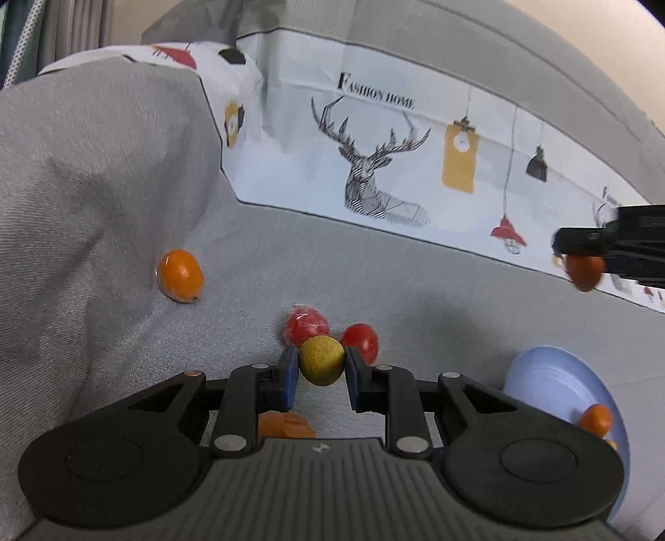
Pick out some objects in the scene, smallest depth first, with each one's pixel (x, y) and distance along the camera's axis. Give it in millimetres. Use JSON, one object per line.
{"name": "orange tomato", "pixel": [271, 424], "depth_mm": 147}
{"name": "red tomato", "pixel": [303, 323], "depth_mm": 212}
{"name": "red tomato", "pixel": [362, 336], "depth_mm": 214}
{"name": "orange tomato", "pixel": [180, 277], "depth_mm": 220}
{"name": "blue plate", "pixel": [553, 380], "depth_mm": 239}

